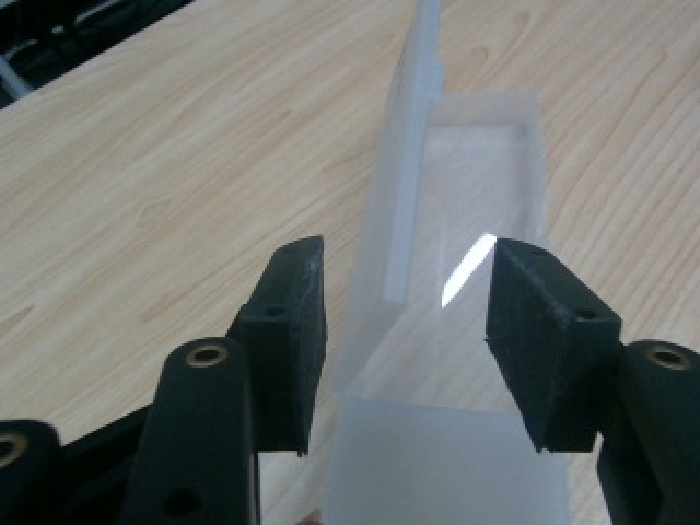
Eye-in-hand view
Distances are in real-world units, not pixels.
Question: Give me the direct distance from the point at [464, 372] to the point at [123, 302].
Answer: approx. 0.161 m

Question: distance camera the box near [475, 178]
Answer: approx. 0.236 m

